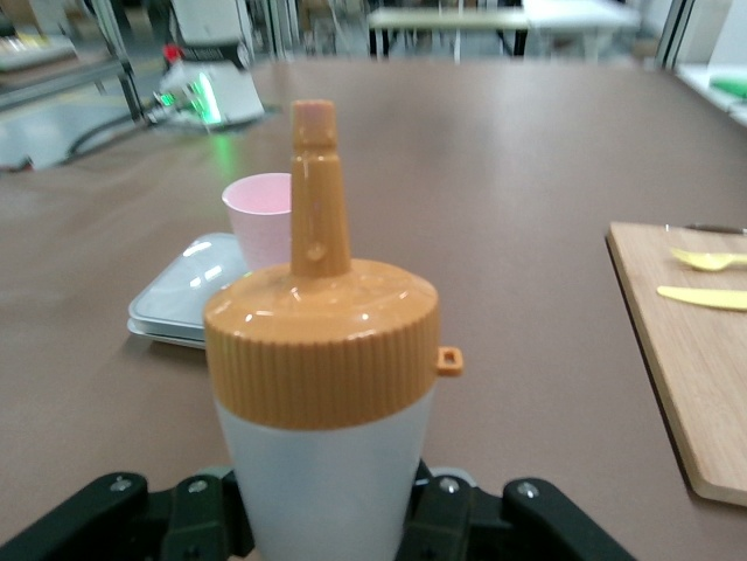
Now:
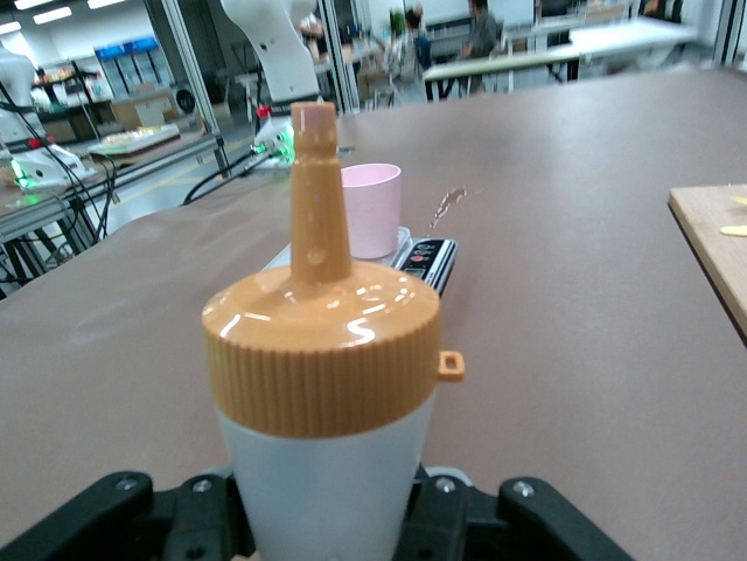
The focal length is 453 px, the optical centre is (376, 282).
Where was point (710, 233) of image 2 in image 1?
[646, 291]
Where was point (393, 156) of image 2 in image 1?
hidden
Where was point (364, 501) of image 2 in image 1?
moved
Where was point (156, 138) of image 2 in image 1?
[44, 56]
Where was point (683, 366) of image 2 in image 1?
[610, 470]
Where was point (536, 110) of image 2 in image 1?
[481, 90]
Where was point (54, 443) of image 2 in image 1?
out of view
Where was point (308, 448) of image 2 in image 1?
moved
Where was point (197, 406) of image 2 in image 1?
[36, 493]
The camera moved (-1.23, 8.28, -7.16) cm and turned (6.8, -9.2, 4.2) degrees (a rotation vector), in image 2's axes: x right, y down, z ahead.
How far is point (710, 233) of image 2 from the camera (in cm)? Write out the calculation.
Same point in image 1: (646, 291)
Lens distortion: small
With the camera's turn undone = (646, 291) rotated by (-6.8, 9.2, -4.2) degrees = (761, 324)
Parallax in y = 324 - 233 = 91 px
Pixels from centre = 324 - 282 = 42 px
Depth = (focal length * move down - pixels from centre * move ahead) / parallax = (453 * 8.28 - 42 * (-7.16)) / 91 = (3750.84 - (-300.72)) / 91 = 4051.56 / 91 = 44.5 cm
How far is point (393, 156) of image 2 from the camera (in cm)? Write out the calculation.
Same point in image 1: hidden, so can't triangulate
Estimated depth: about 99.3 cm
